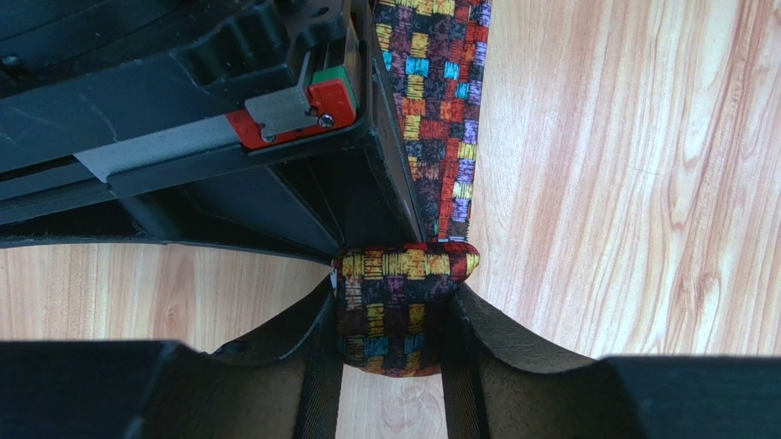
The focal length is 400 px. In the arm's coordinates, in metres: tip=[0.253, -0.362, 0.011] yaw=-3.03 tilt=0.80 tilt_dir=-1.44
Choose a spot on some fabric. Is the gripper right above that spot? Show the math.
Fabric: at (397, 282)
Going straight down, the gripper lands at: (394, 273)
Gap right in the picture ≈ 0.003 m
Gap up in the picture ≈ 0.005 m, after correcting for the viewing angle (in raw pixels, the point is below the landing spot)
Picture right, in the arm's axes = (cos(yaw), sin(yaw)) = (cos(-3.03), sin(-3.03)) = (-0.994, -0.111)
Picture up, in the arm's axes = (-sin(yaw), cos(yaw)) = (0.111, -0.994)
Move = gap right × picture right + gap up × picture up = 0.003 × (-0.994, -0.111) + 0.005 × (0.111, -0.994) = (-0.002, -0.005) m
New position = tip + move = (0.253, -0.362) + (-0.002, -0.005) = (0.251, -0.367) m
Length of the move = √((-0.002)² + (-0.005)²) = 0.005 m
Lined up (within 0.02 m)? 0.005 < 0.02, so yes
